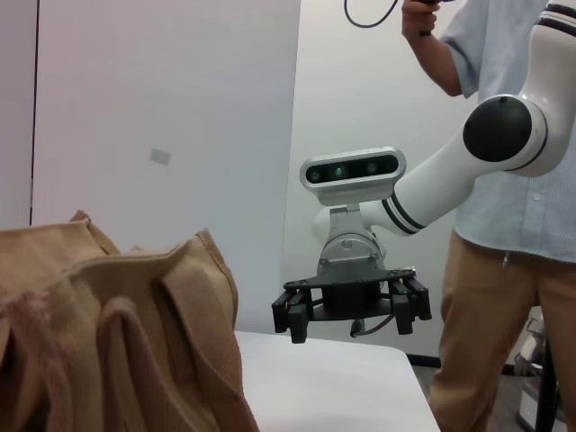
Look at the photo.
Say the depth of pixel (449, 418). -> 1159 mm
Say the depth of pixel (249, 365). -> 746 mm
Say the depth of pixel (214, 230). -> 874 mm
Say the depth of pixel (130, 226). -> 877 mm
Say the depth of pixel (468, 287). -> 1096 mm
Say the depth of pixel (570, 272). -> 955 mm
